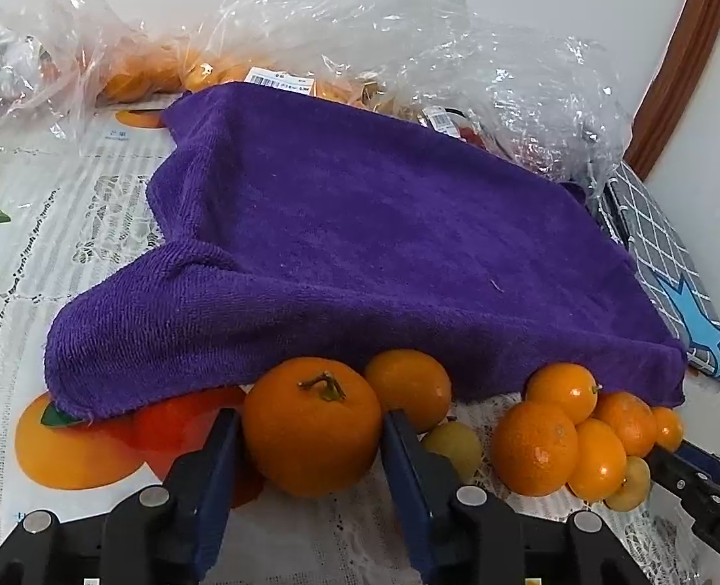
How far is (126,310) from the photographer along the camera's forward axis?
104mm

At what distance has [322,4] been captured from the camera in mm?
315

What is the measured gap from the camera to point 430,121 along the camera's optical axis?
1.130 ft

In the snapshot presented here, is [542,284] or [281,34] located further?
[281,34]

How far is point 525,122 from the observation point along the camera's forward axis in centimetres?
38.8

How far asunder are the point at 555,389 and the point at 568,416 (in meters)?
0.016

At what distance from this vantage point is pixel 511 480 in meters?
0.137

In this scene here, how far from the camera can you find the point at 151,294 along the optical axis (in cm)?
10.6

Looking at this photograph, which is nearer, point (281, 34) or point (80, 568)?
point (80, 568)

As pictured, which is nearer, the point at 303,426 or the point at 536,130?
the point at 303,426

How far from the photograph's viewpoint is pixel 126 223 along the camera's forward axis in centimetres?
16.9

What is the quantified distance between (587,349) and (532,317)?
0.181ft

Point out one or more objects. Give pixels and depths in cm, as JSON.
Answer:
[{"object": "large orange", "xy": [311, 436], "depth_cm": 10.0}, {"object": "purple towel", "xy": [371, 228], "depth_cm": 23.0}]

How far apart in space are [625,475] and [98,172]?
0.322 meters

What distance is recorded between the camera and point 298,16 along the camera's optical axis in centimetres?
31.2

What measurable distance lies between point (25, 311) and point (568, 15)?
2.166ft

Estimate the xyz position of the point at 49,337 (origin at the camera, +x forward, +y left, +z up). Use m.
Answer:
(0.099, 0.097, -0.013)

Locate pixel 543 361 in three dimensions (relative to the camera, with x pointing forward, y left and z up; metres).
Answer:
(0.171, -0.086, -0.030)
